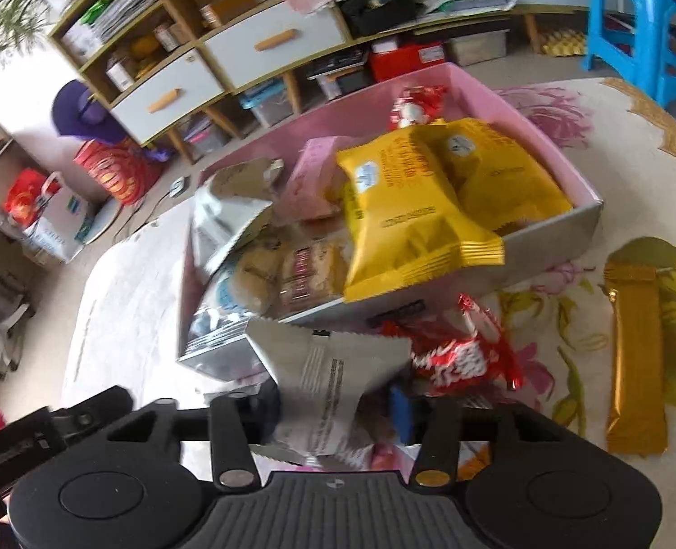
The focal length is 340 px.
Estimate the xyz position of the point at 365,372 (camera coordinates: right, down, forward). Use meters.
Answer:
(0.010, 0.035, 0.117)

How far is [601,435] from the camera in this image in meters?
0.111

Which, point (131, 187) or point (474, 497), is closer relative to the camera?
point (474, 497)

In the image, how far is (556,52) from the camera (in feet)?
2.543

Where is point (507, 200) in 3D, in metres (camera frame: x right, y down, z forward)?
(0.090, -0.041, 0.160)

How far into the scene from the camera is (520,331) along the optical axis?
0.513 ft

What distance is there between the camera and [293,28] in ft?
2.444

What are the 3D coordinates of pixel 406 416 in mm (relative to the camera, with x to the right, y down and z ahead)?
(21, 42, 93)

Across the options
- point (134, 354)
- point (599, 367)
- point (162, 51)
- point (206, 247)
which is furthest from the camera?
point (162, 51)

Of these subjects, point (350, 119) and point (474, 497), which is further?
point (350, 119)

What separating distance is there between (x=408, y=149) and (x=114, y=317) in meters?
0.334

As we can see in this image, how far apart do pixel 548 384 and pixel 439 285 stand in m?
0.077

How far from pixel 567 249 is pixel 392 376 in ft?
0.406

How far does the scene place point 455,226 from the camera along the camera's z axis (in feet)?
0.441

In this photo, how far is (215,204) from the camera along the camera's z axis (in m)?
0.202

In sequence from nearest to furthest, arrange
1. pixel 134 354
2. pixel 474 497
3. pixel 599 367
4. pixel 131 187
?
pixel 474 497, pixel 599 367, pixel 134 354, pixel 131 187

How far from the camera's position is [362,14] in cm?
71.9

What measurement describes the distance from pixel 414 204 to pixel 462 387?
0.082m

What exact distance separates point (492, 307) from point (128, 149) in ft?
4.516

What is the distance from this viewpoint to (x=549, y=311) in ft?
0.509

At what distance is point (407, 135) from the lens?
0.165 meters

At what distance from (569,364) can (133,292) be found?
381 millimetres

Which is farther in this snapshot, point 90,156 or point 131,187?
point 131,187
